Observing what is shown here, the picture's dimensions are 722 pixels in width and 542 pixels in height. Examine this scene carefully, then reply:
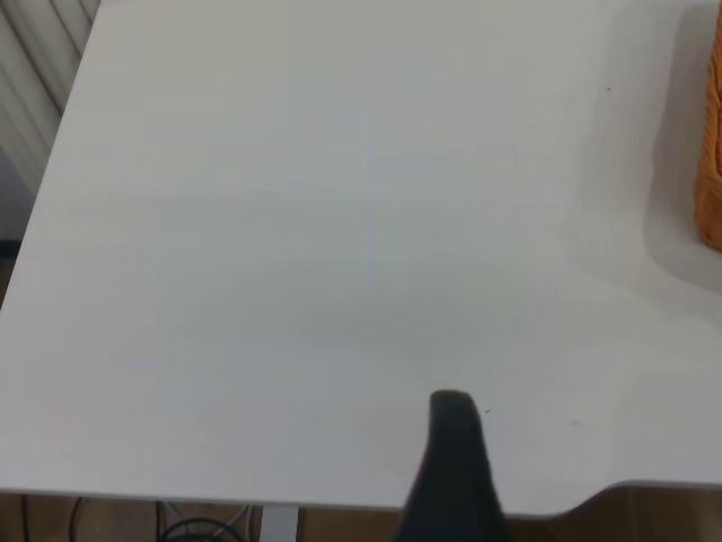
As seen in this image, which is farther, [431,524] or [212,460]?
[212,460]

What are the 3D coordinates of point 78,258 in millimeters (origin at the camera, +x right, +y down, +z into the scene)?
(-230, -17, 553)

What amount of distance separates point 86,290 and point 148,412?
0.115m

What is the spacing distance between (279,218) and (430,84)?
7.52 inches

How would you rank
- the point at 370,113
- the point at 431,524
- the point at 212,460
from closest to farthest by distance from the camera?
1. the point at 431,524
2. the point at 212,460
3. the point at 370,113

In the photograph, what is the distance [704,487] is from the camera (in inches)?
18.55

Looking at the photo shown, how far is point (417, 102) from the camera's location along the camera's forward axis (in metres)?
0.619

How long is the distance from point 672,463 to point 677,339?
9.2 centimetres

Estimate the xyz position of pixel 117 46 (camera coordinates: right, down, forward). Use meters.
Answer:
(-0.235, -0.218, 0.654)

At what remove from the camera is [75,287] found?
1.775 feet

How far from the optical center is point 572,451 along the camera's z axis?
47.9 cm

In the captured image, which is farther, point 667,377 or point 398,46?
point 398,46

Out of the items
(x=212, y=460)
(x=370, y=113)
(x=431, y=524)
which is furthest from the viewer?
(x=370, y=113)

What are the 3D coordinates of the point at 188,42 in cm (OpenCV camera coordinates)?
(-16.9, -22.3, 65.4)

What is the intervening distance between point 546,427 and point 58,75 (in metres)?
0.582

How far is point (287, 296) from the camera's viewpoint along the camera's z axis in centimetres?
53.4

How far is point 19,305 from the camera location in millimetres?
536

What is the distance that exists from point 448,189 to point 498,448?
0.711 ft

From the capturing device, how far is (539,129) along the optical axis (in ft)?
1.976

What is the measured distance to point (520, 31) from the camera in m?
0.654

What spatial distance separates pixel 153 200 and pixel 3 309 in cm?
14.1

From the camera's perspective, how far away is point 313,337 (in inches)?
20.44
